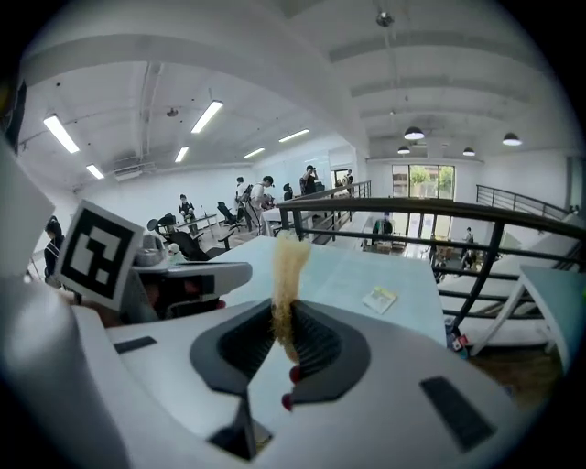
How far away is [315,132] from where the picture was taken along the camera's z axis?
176.83 inches

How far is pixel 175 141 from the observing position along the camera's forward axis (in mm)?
3179

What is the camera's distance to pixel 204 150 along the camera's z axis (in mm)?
4514

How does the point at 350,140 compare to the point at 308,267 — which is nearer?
the point at 308,267

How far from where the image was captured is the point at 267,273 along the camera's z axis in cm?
66.4

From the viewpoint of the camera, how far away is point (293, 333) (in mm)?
95

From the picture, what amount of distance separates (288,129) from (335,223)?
4.408 m

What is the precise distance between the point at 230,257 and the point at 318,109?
222.1 cm

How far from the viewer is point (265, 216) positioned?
2.357 metres

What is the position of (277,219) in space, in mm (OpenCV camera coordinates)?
(-130, -214, 2225)

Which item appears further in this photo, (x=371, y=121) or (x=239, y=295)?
(x=371, y=121)

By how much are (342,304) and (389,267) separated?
12.01 inches

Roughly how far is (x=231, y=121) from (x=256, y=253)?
14.746 ft

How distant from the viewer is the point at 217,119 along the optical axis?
3.020 m

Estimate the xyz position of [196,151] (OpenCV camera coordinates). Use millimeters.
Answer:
(-3419, -3101, 4283)

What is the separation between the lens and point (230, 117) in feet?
10.259

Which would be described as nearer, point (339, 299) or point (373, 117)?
point (339, 299)

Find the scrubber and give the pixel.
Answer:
[288, 261]
